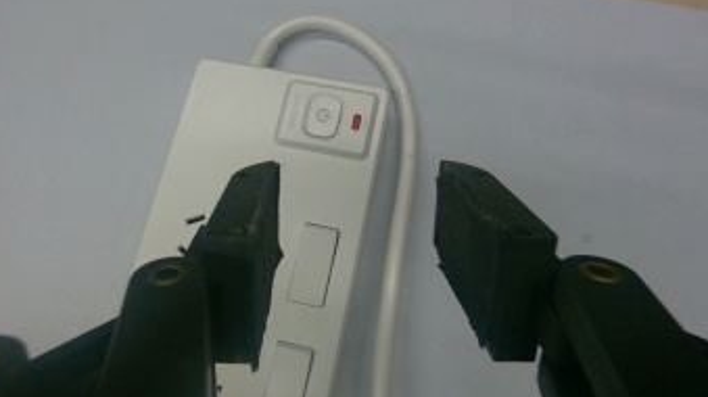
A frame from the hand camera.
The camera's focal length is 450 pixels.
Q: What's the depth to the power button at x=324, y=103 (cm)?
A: 18.5 centimetres
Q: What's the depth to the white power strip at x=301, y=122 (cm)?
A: 18.4 centimetres
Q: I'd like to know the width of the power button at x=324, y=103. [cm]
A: 1.4 centimetres
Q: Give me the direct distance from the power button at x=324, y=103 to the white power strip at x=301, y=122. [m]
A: 0.012 metres
